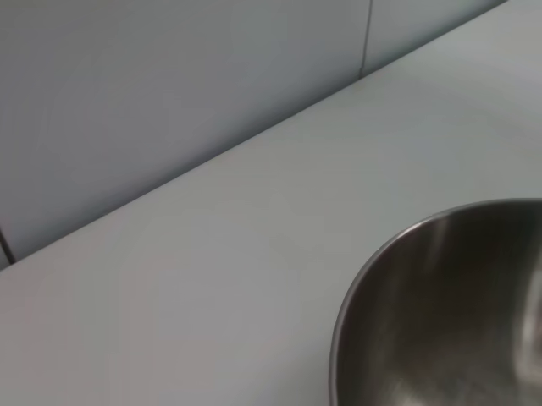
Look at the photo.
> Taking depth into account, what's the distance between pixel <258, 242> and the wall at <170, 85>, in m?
0.136
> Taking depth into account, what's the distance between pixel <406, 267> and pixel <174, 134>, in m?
0.232
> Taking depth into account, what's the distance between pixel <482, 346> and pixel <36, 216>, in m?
0.300
